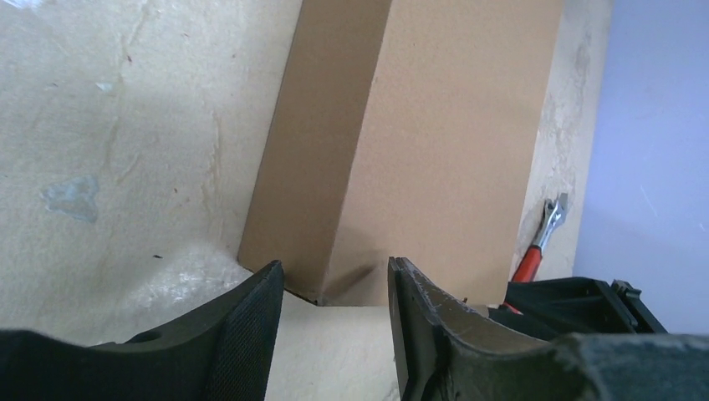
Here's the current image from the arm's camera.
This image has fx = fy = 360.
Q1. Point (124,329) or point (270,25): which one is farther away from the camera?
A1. Point (270,25), it's more distant.

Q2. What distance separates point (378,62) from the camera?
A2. It's 0.138 meters away.

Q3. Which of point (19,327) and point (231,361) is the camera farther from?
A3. Point (19,327) is more distant.

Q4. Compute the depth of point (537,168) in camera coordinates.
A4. I'd estimate 0.471 meters.

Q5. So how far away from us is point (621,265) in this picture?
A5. Estimated at 0.678 meters.

